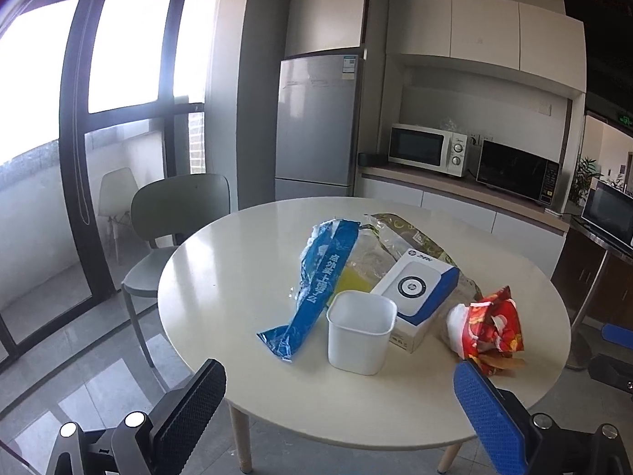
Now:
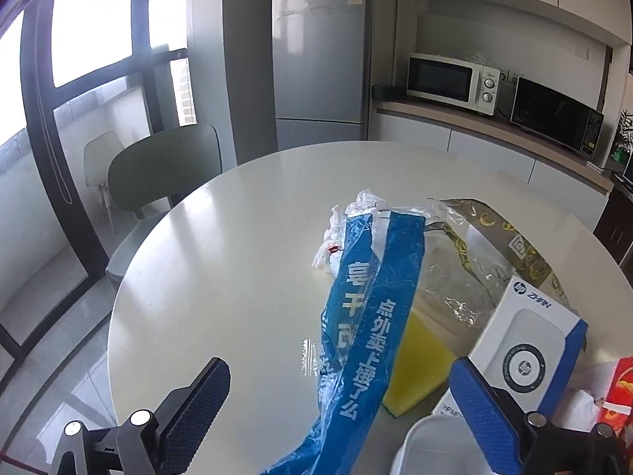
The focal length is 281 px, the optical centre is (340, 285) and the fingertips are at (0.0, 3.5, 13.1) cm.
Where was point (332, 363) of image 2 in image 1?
[305, 283]
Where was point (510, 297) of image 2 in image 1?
[405, 257]
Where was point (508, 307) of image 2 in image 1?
[403, 261]
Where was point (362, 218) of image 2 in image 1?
[327, 223]
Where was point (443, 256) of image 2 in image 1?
[373, 245]
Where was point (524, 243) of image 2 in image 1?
[422, 235]
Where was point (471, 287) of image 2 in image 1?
[391, 262]
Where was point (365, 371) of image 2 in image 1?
[321, 284]
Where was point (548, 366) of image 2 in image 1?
[428, 286]
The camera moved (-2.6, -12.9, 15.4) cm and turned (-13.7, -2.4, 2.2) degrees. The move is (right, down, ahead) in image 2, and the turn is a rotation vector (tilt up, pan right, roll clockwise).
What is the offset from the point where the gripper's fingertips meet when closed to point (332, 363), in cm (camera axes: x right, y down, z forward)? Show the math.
In image 1: (305, 283)
Lens distortion: small
With the camera's turn undone = (305, 283) rotated by (13.7, 2.4, -2.2) degrees = (315, 216)
Disparity in y = 216 − 363 = -147 px
Pixels from centre = 216 − 285 = -69 px
Depth = (focal length × move down − pixels from centre × move ahead) / disparity = (281 × (-12.9) − (-69) × 15.4) / (-147) = (-3624.9 − (-1062.6)) / (-147) = -2562.3 / (-147) = 17.4 cm
Right of the camera = (x − centre x) × depth / focal length = (332 − 340) × 17.4 / 281 = -0.5 cm
Down from the camera = (y − centre y) × depth / focal length = (363 − 285) × 17.4 / 281 = 4.8 cm
Offset = (right, down, depth) − fingertips = (-0.5, 4.8, 17.4) − (0.0, 3.5, 13.1) = (-0.5, 1.3, 4.3) cm
Between the fingers? no
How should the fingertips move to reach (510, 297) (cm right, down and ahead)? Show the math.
In image 1: (405, 257)
Lens distortion: noticeable, but triangulation still works here
With the camera's turn undone = (405, 257) rotated by (13.7, 2.4, -2.2) degrees = (419, 182)
Disparity in y = 182 − 297 = -115 px
Pixels from centre = 182 − 285 = -103 px
Depth = (focal length × move down − pixels from centre × move ahead) / disparity = (281 × (-12.9) − (-103) × 15.4) / (-115) = (-3624.9 − (-1586.2)) / (-115) = -2038.7 / (-115) = 17.7 cm
Right of the camera ≈ 12.3 cm
Down from the camera ≈ 0.9 cm
Offset = (right, down, depth) − fingertips = (12.3, 0.9, 17.7) − (0.0, 3.5, 13.1) = (12.3, -2.6, 4.6) cm
Between the fingers? no
